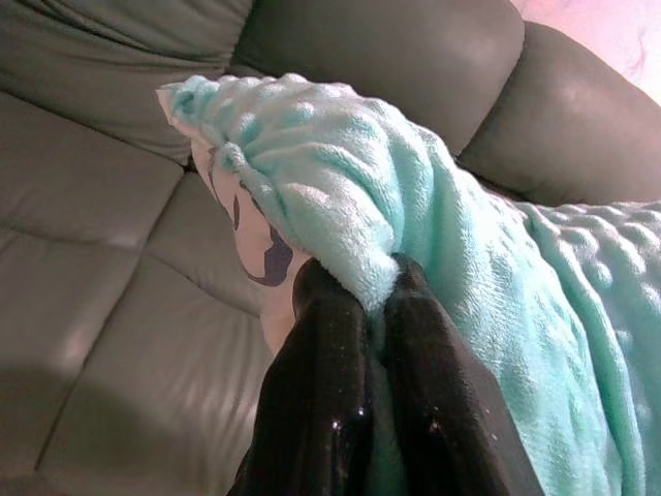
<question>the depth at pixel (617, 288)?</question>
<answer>15.3 cm</answer>
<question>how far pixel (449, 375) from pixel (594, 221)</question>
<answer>15.0 cm</answer>
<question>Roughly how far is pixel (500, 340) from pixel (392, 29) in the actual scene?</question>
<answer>85.1 cm</answer>
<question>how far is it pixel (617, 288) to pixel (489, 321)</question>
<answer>8.7 cm</answer>
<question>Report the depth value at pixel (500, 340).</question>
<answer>9.7 cm</answer>
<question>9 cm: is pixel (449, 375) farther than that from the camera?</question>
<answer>No</answer>
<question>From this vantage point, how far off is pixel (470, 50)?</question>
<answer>85.4 cm</answer>
